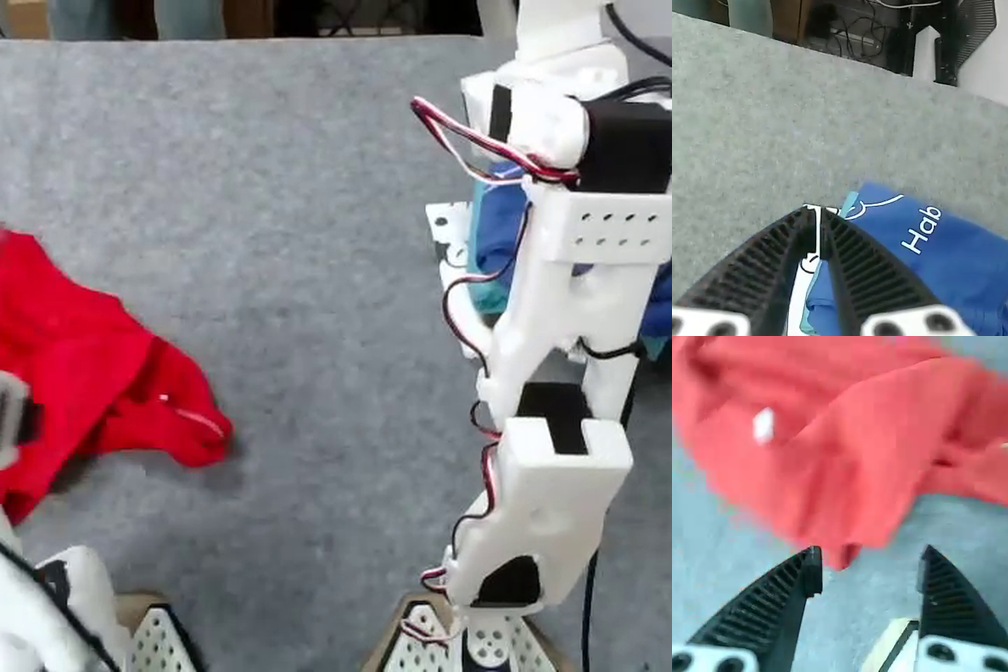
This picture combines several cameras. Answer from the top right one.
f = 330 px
The camera sees the folded blue printed shirt located at (950,262) at a depth of two hundred ninety millimetres.
The range from the camera to the point at (854,231) is one hundred sixteen millimetres.
Of the point at (834,243) and the point at (980,320), the one with the larger depth is the point at (980,320).
From the viewpoint of this photo, the point at (687,260) is three hundred fourteen millimetres away.
As for the point at (928,219) and the point at (822,192), the farther away is the point at (822,192).
